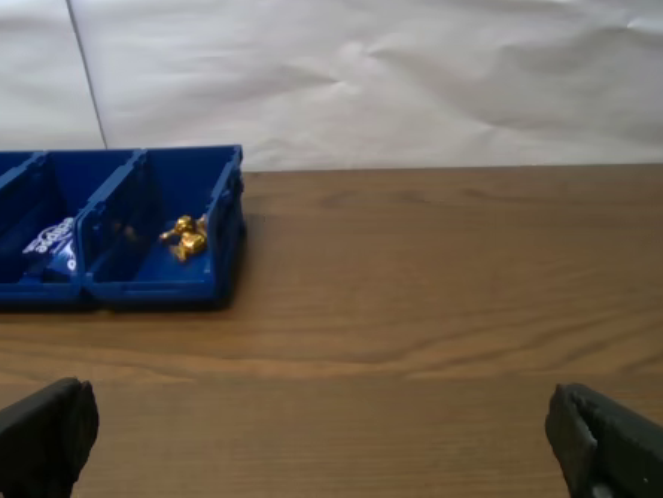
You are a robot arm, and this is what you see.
<question>Which way should the end effector shift to line up with the tray at 227,202, left or right?</question>
<answer>Left</answer>
<question>tool tip to the gold candy at 184,237, distance please</question>
<answer>38.2 cm</answer>
<question>how far ahead of the gripper tips is the tray at 227,202 along its axis</question>
<answer>29.4 cm</answer>
